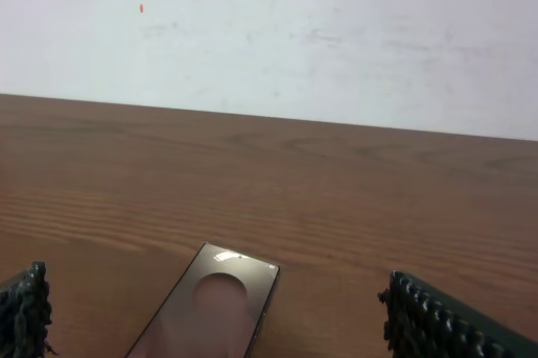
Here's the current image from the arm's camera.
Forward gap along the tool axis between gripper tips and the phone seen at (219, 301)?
~12.9 centimetres
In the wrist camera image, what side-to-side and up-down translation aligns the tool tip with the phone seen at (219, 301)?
0.5 centimetres left, 14.3 centimetres down
